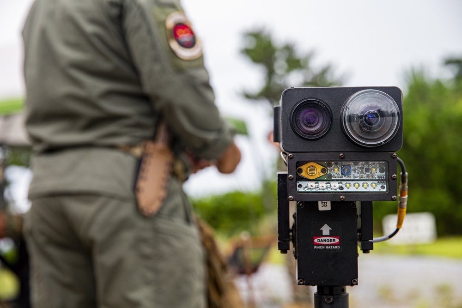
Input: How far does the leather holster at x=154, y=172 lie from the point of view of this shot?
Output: ~1.66 m.
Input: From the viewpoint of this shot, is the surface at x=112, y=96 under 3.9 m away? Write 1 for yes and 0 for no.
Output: 1
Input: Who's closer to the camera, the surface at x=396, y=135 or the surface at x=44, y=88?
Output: The surface at x=396, y=135.
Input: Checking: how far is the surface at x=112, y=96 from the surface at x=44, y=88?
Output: ~0.16 m.
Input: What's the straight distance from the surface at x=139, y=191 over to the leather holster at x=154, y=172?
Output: ~0.06 m.
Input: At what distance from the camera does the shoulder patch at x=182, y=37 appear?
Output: ~1.66 m.
